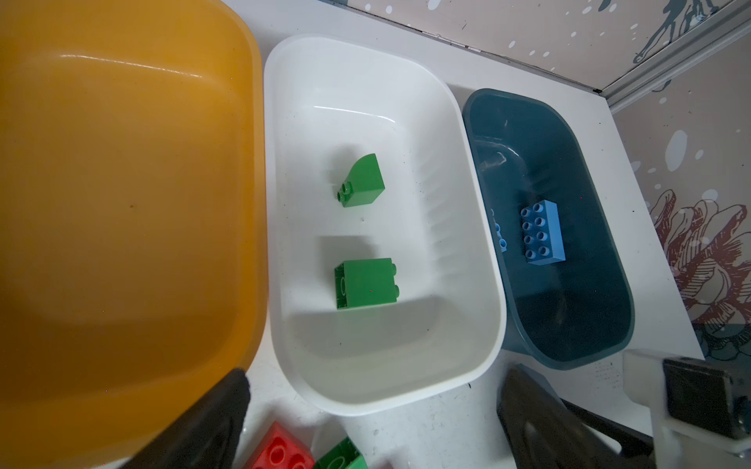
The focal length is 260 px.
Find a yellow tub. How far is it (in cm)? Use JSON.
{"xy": [134, 280], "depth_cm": 16.8}
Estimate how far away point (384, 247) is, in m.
0.241
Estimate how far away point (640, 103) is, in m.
0.519
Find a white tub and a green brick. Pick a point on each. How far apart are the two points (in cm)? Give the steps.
White tub: pixel (353, 101), depth ≈ 25.6 cm
Green brick: pixel (363, 279), depth ≈ 19.2 cm
Difference in the image plane ≈ 15.0 cm
Depth difference = 25.6 − 19.2 = 6.4 cm
Distance = √(difference in the image plane² + depth difference²) = √(15.0² + 6.4²) = 16.3 cm
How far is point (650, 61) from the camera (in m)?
0.483
